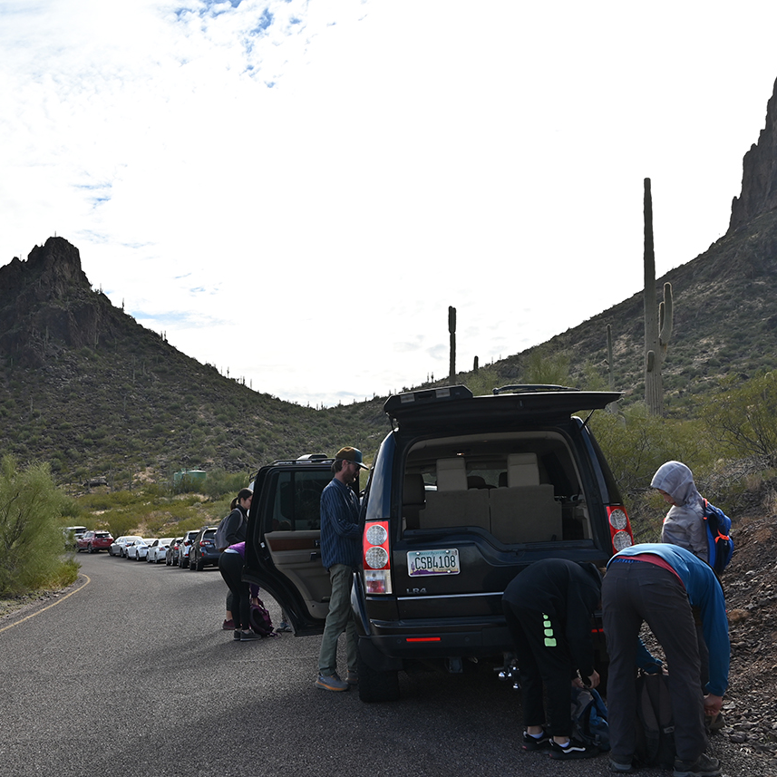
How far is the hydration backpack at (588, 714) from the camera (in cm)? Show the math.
Endpoints: (588, 687), (591, 743)
True size ≈ 34.4 cm
Size in the image = √((591 - 588)² + (743 - 687)²) = 56 px
Focal length ≈ 880 px
Distance from the camera = focal length · true size / size in the image = 880 · 34.4 / 56 = 540.6 cm
